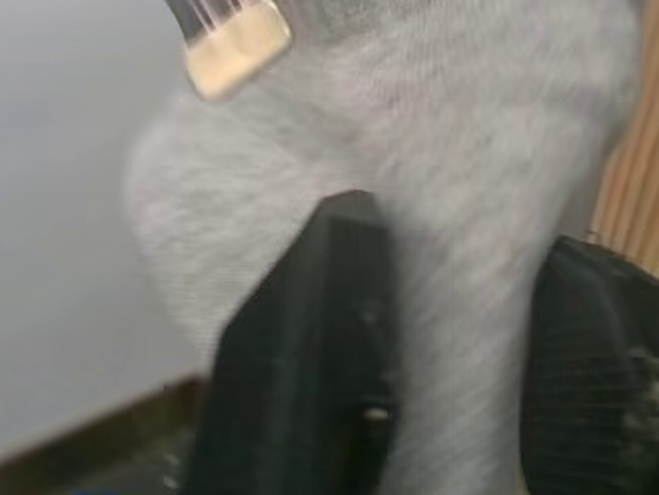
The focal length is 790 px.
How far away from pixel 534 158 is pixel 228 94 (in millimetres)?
51

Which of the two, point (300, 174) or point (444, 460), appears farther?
point (300, 174)

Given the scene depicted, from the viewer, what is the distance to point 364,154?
0.107 m

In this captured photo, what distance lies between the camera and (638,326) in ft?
0.237

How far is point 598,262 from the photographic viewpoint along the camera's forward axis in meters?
0.079

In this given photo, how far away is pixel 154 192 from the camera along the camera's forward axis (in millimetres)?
120

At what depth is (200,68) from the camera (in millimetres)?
122

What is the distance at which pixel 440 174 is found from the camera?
92mm

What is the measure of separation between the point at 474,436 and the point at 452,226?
22 mm

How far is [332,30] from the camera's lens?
0.374ft

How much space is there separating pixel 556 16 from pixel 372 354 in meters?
0.055

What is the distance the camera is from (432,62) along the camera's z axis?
0.104 meters

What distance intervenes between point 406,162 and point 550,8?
0.028 meters

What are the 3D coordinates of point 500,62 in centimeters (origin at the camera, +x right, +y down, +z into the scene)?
(2.2, -2.4, 9.9)

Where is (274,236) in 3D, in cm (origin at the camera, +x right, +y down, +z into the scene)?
(-0.8, -0.2, 11.1)

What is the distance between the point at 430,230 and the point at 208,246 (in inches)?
1.57

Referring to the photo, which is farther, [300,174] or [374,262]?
[300,174]

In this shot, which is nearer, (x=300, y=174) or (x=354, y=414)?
(x=354, y=414)

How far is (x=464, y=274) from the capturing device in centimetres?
8.4

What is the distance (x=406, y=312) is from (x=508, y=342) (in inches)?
0.44

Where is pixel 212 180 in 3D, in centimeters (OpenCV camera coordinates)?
(-1.7, -1.0, 11.9)
